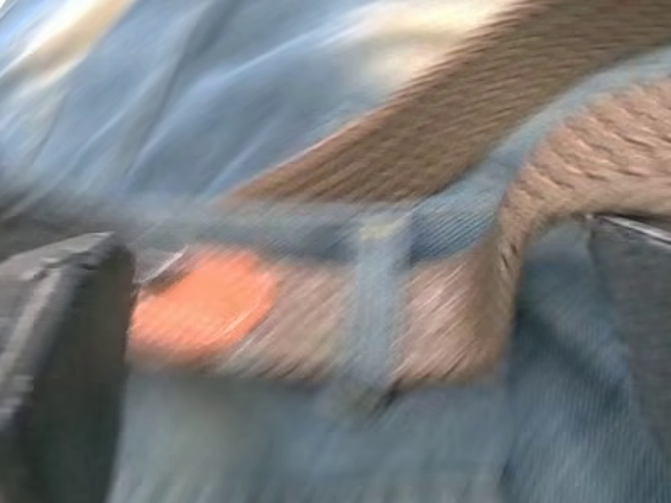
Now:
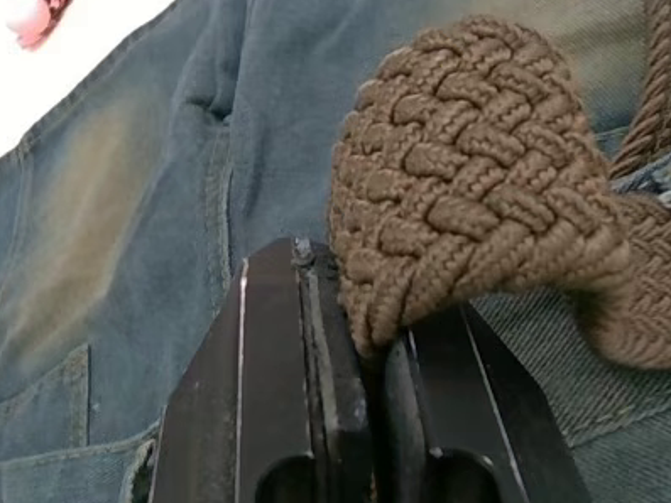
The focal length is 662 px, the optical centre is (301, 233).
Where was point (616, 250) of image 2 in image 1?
moved
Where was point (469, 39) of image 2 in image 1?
moved
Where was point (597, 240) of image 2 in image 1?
moved
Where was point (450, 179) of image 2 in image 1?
moved
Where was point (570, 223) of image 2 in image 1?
moved
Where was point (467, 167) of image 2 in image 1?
moved
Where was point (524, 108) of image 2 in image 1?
moved
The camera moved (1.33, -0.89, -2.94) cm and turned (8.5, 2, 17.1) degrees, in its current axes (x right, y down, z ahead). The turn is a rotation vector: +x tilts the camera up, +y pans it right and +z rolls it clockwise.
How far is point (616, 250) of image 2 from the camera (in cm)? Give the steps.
In image 1: it moved, so can't triangulate
Depth by eye: about 6.5 cm
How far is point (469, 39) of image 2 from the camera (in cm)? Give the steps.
In image 1: it moved, so can't triangulate
Depth by eye: about 8.1 cm
